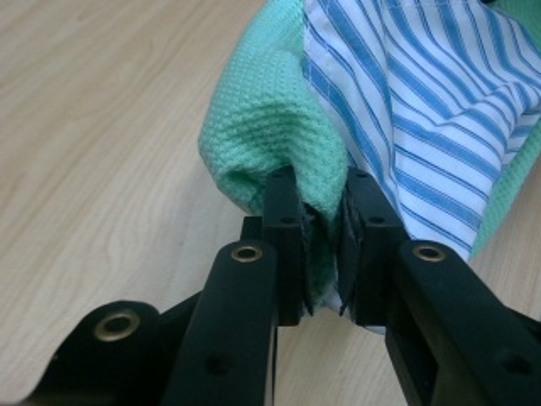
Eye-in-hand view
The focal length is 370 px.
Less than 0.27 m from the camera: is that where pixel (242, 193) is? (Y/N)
Y.
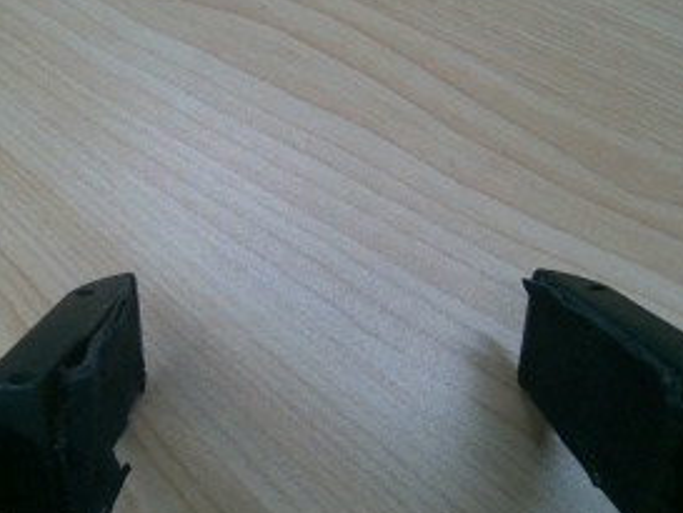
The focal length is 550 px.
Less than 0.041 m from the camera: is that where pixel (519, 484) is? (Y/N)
N.
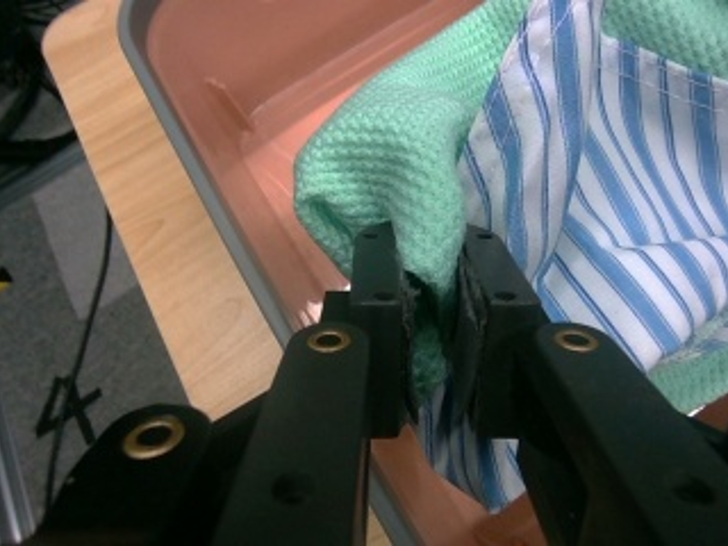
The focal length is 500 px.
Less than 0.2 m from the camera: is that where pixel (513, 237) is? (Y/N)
Y.
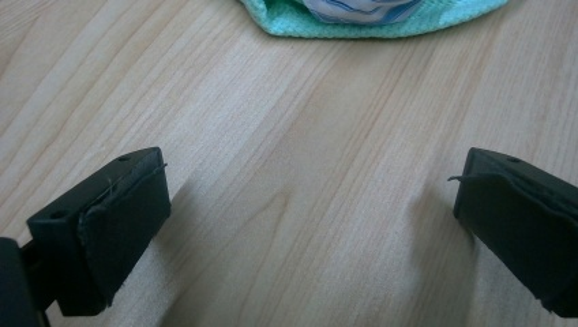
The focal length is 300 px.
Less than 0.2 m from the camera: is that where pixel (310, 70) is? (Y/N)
Y.
